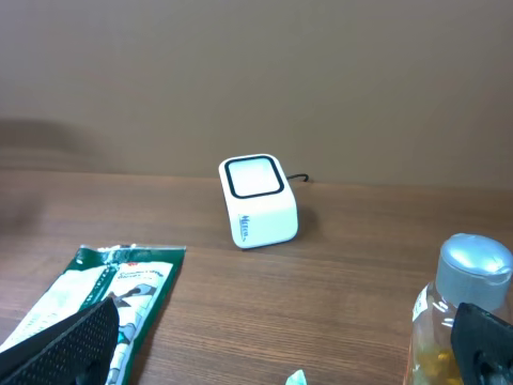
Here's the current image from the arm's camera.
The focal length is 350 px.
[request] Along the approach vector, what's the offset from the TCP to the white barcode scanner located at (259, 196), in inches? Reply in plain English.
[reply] The axial distance from the jaws to the white barcode scanner located at (259, 196) is 13.1 inches.
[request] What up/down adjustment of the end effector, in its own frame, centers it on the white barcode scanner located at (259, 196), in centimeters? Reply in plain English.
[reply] In the tool frame, the vertical correction needed to align with the white barcode scanner located at (259, 196) is 12.0 centimeters down.
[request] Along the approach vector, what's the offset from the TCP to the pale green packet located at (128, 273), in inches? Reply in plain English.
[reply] The axial distance from the jaws to the pale green packet located at (128, 273) is 9.5 inches.
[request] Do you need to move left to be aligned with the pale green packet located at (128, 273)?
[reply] Yes
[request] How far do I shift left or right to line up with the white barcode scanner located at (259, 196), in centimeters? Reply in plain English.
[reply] The lateral offset of the white barcode scanner located at (259, 196) from the gripper fingertips is 3.6 centimeters left.
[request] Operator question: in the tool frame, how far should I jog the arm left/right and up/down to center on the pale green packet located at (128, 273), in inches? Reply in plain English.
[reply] To line the gripper up with the pale green packet located at (128, 273) in its own frame, it should move 7.0 inches left and 6.9 inches down.
